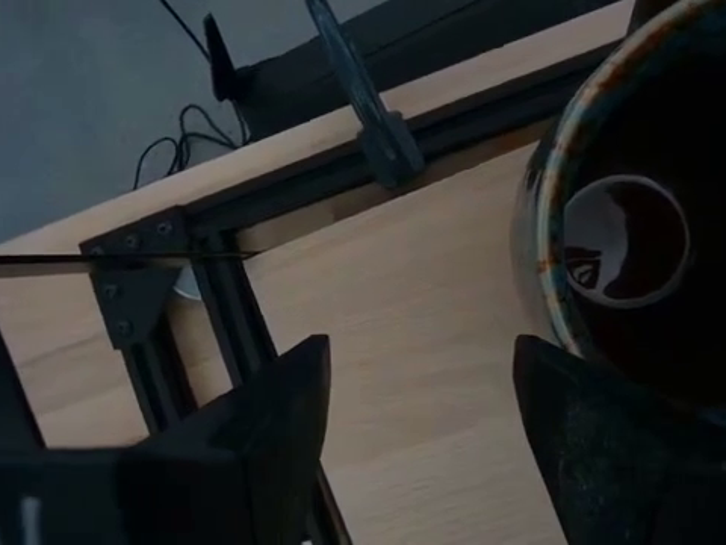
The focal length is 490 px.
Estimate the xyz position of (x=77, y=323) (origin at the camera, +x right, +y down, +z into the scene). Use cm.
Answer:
(-16.5, 3.0, 29.1)

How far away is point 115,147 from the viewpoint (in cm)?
131.8

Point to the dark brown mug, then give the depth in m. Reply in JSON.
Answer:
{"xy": [701, 212], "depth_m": 0.174}

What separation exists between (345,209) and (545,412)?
0.180m

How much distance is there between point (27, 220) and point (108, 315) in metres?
1.372

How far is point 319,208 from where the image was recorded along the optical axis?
25.5cm

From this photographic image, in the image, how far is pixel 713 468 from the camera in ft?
0.168

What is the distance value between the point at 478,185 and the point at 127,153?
132.0 centimetres

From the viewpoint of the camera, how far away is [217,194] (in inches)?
10.05

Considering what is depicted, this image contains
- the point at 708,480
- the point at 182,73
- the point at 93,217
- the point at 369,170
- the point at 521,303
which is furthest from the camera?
the point at 182,73

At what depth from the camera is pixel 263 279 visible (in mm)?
227

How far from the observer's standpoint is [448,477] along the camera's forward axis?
213 mm

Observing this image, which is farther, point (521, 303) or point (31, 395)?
point (31, 395)

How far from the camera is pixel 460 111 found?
0.745 ft

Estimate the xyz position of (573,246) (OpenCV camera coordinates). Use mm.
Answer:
(86, -11, 195)

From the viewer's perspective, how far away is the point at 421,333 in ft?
0.699

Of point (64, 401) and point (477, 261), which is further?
point (64, 401)

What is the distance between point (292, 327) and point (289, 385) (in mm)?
147
